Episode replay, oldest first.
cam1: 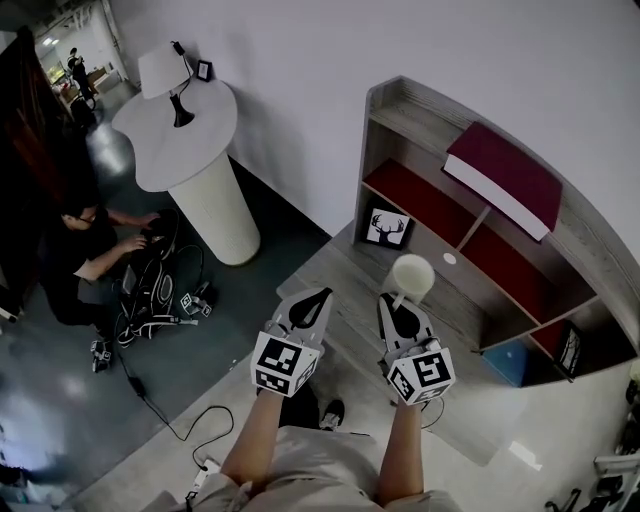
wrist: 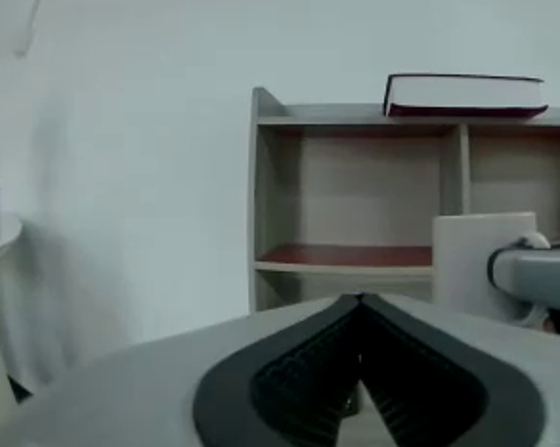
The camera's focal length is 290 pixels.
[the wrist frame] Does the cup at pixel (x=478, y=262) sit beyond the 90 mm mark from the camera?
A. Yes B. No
A

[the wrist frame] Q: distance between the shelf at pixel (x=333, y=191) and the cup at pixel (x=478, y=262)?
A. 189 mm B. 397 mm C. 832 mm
B

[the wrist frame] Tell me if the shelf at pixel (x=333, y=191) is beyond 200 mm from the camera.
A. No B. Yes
B

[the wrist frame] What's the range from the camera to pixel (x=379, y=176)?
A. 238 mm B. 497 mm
B

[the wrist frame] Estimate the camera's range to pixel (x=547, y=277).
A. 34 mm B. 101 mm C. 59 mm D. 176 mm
B

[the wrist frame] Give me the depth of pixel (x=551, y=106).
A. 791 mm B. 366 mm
B

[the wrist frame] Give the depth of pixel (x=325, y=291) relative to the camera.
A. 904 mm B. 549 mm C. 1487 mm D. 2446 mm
B

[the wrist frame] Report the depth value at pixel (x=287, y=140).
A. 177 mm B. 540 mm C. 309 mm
B

